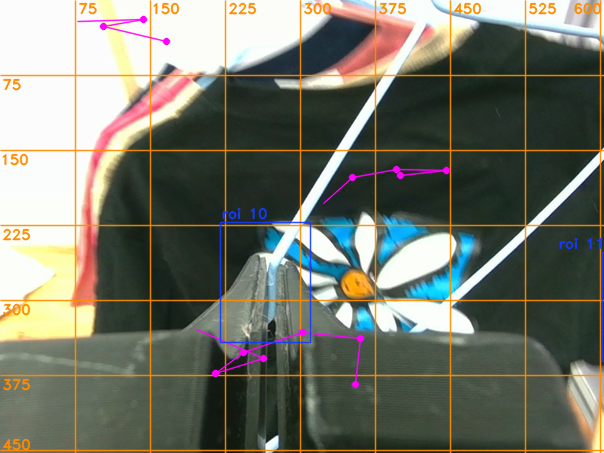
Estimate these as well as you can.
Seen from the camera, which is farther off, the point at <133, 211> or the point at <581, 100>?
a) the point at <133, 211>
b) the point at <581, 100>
a) the point at <133, 211>
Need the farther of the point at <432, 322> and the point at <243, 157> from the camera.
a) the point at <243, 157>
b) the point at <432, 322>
b) the point at <432, 322>
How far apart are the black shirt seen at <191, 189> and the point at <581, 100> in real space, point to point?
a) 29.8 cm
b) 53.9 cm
a) 29.8 cm
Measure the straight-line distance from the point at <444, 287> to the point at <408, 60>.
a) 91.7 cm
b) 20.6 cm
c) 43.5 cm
b) 20.6 cm
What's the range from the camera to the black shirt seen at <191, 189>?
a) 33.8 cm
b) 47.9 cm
a) 33.8 cm
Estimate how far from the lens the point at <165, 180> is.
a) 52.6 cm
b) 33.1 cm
b) 33.1 cm
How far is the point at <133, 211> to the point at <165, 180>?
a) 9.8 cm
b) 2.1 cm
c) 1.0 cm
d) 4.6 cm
d) 4.6 cm
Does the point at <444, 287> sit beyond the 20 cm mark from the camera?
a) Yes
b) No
a) Yes
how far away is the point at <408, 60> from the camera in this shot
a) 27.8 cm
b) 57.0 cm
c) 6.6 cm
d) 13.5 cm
a) 27.8 cm
